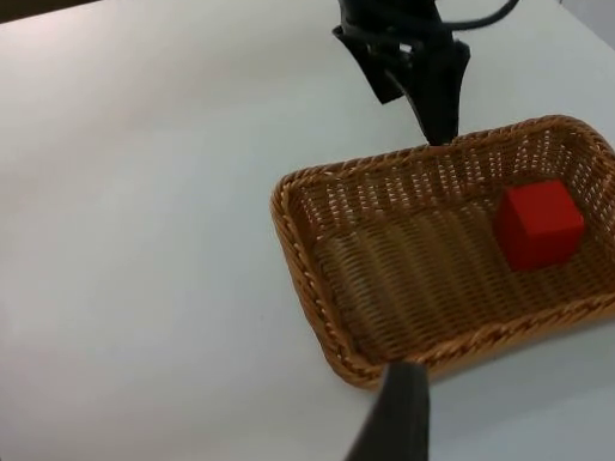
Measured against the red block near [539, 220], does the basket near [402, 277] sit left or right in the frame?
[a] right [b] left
[b] left
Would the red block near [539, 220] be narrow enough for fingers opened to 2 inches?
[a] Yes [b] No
[b] No
